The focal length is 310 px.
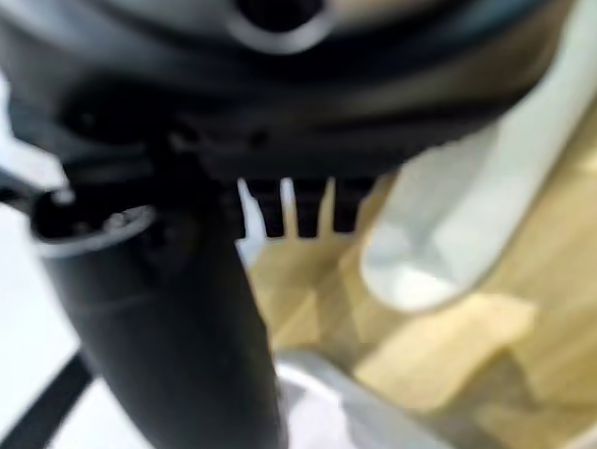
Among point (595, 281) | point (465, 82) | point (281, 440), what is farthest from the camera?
point (595, 281)

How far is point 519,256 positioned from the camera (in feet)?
0.446

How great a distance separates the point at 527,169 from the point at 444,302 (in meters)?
0.070

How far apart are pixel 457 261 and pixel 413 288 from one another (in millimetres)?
25

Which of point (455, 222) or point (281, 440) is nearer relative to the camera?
point (281, 440)

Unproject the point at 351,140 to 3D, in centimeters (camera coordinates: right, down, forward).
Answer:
(1.0, -1.5, 5.7)

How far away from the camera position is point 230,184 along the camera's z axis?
67 millimetres

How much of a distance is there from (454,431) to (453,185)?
4.34 inches

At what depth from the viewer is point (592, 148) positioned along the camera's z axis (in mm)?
126

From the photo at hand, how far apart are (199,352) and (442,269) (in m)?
0.121

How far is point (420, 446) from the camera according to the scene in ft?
0.395

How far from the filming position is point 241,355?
6.9 cm

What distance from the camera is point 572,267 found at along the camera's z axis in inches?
4.71

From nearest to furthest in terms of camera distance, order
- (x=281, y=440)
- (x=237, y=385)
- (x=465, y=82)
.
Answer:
(x=465, y=82)
(x=237, y=385)
(x=281, y=440)

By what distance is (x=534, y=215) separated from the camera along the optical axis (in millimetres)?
136

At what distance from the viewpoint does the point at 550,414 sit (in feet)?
0.352

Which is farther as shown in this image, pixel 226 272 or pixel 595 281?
pixel 595 281

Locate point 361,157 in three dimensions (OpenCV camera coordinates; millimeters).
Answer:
(12, -13, 62)

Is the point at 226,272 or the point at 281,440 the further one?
the point at 281,440

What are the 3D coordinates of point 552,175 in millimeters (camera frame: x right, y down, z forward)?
(112, -22, 134)

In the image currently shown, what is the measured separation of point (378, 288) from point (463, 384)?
57mm

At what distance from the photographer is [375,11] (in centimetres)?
4.0

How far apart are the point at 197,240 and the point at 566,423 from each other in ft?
0.458
